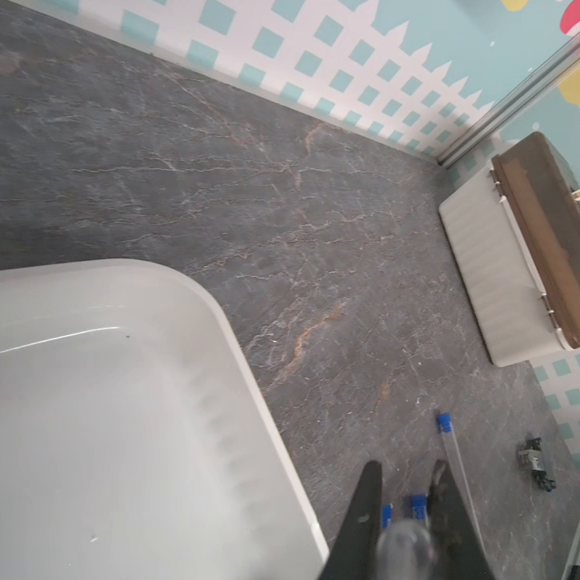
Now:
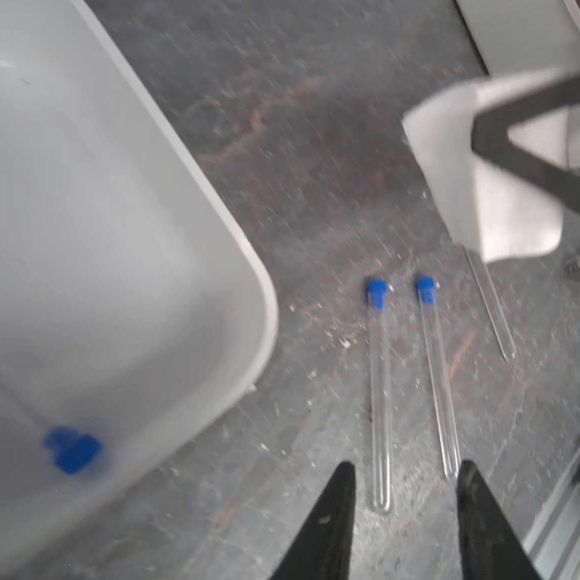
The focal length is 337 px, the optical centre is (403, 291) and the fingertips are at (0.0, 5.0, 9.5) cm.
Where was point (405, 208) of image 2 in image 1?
[403, 418]
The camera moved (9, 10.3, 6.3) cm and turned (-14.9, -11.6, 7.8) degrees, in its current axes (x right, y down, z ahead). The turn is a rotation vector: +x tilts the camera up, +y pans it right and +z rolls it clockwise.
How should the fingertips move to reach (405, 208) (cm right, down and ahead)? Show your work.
In image 1: (403, 418)
Lens distortion: small, but non-square pixels can throw off triangulation
Depth ~ 33.3 cm
Right of the camera ~ 0.2 cm
Down from the camera ~ -7.7 cm
From the fingertips = (right, down, depth) - fingertips = (0.2, -7.7, 33.3) - (0.0, 5.0, 9.5) = (0.2, -12.7, 23.8) cm
If I closed now, would that point be between the fingertips? no
